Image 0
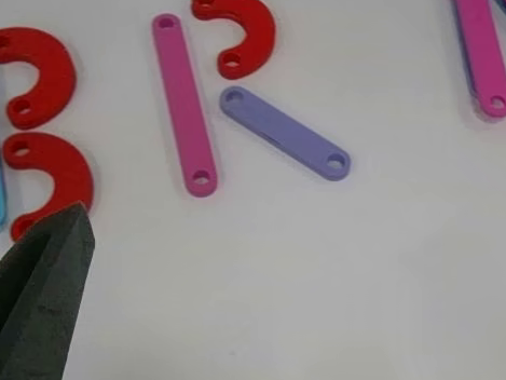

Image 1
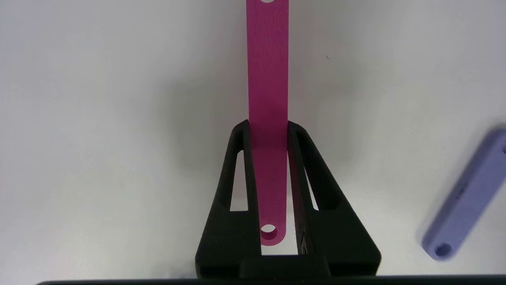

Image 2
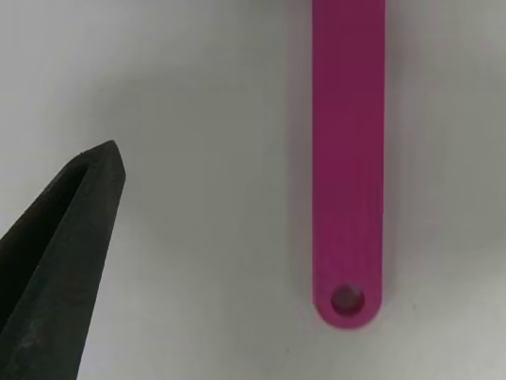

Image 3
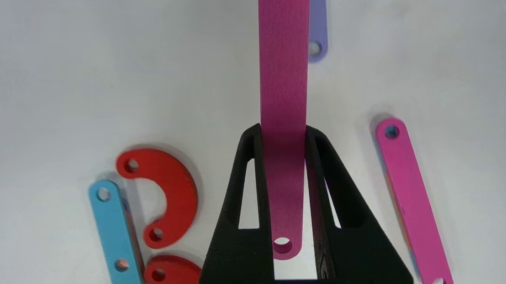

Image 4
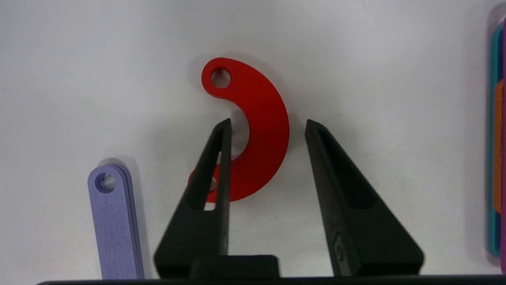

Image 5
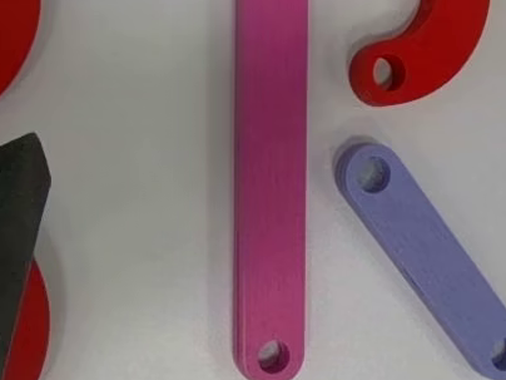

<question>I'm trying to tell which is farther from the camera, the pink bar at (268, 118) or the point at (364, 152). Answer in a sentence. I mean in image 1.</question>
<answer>It's the point at (364, 152).</answer>
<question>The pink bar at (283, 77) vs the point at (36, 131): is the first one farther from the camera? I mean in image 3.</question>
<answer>no</answer>
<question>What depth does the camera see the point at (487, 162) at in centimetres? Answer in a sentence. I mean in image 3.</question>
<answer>The camera is 19.9 cm from the point at (487, 162).</answer>
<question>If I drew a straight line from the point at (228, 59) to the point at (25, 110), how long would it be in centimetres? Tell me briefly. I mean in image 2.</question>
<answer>Looks like 5.7 cm.</answer>
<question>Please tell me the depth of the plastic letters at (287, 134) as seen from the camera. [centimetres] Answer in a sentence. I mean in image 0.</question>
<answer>It's roughly 39.6 cm from the lens.</answer>
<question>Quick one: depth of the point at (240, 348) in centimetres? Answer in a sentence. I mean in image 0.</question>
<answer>I'd estimate 34.1 cm.</answer>
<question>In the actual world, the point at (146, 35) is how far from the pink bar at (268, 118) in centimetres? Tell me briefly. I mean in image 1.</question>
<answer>Close to 8.0 cm.</answer>
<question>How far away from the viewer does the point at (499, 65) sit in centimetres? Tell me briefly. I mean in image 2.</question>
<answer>15.5 cm, roughly.</answer>
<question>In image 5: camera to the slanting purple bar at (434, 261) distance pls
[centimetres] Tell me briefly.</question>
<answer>23.1 cm, roughly.</answer>
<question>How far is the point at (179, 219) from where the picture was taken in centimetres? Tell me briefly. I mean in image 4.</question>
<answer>Roughly 7.4 cm from the viewpoint.</answer>
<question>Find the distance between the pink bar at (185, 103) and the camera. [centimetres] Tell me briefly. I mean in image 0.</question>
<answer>Maybe 40.8 cm.</answer>
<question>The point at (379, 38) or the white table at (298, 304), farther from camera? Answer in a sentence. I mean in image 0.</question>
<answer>I'd go with the point at (379, 38).</answer>
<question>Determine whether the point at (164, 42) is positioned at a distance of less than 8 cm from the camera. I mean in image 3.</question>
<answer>no</answer>
